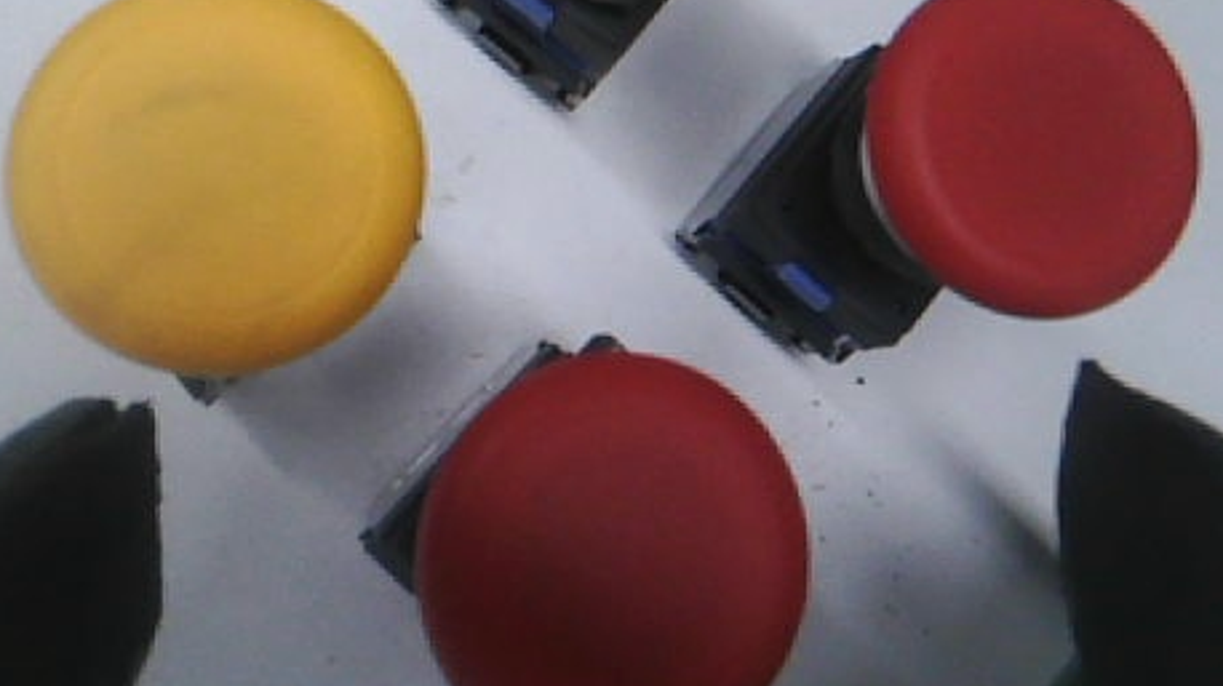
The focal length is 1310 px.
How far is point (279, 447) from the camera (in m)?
0.19
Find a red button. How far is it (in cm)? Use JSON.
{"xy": [615, 532], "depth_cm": 12.5}
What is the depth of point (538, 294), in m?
0.20
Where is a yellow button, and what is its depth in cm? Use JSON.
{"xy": [217, 161], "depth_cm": 12.3}
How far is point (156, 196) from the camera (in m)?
0.12
